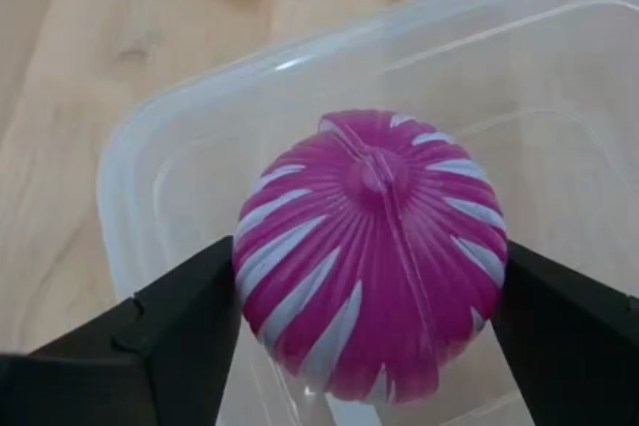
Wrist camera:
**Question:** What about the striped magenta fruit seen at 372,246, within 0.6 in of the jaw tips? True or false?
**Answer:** false

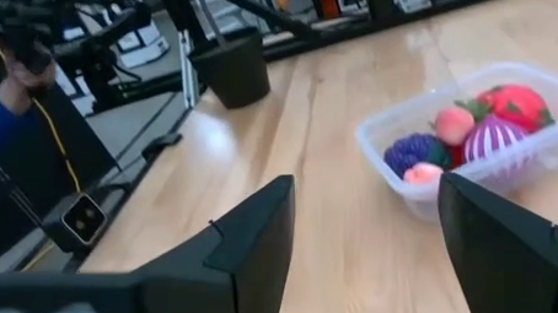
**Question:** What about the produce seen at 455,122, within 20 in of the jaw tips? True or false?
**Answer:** true

